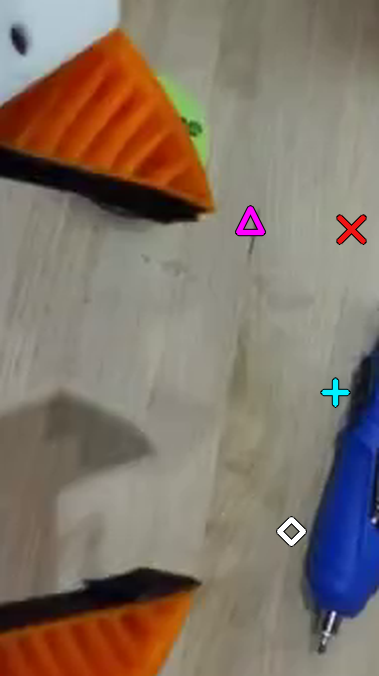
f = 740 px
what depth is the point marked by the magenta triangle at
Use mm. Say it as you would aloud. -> Four hundred seventy-eight millimetres
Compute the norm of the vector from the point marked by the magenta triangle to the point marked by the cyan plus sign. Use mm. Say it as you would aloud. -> One hundred twenty-two millimetres
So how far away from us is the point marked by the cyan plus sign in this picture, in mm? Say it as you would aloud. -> Four hundred sixty millimetres
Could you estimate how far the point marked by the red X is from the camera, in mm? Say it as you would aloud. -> Four hundred eighty-nine millimetres
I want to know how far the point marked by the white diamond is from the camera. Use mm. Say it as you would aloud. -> Four hundred thirty-four millimetres
